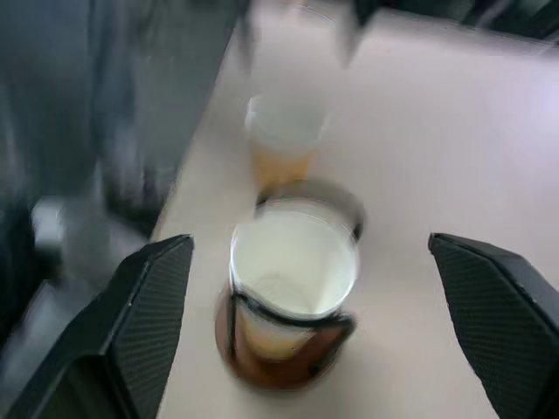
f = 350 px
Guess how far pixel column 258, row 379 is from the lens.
I'd say 24.7 centimetres.

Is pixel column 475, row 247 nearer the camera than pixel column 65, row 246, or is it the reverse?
Pixel column 475, row 247.

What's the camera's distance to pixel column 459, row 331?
Approximately 8.8 centimetres.

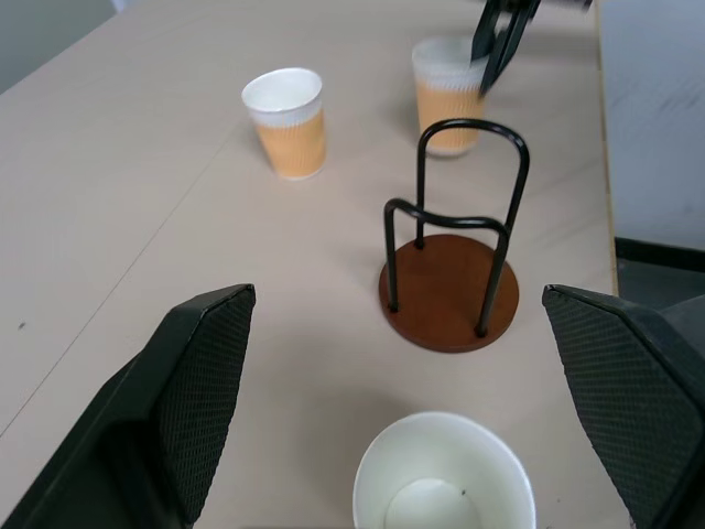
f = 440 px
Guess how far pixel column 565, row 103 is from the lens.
I'd say 45.7 centimetres.

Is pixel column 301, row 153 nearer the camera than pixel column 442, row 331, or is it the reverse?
Pixel column 442, row 331.

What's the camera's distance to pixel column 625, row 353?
Approximately 7.3 centimetres.

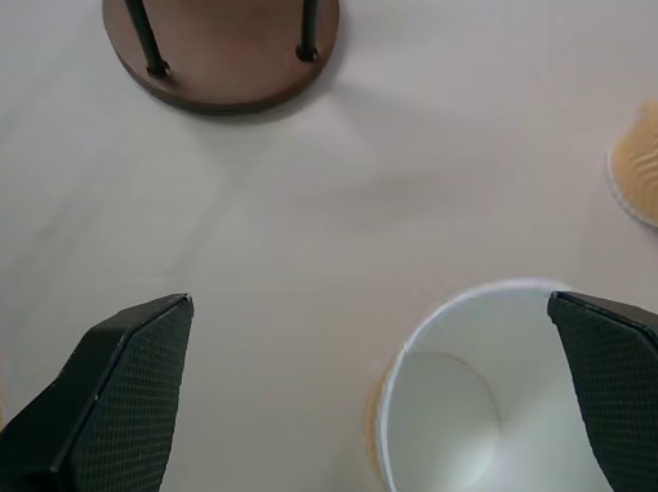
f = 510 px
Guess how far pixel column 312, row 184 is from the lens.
I'd say 22.1 centimetres.

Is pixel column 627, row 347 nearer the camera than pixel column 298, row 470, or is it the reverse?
Pixel column 627, row 347.

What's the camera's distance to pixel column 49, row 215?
Approximately 20.2 centimetres.

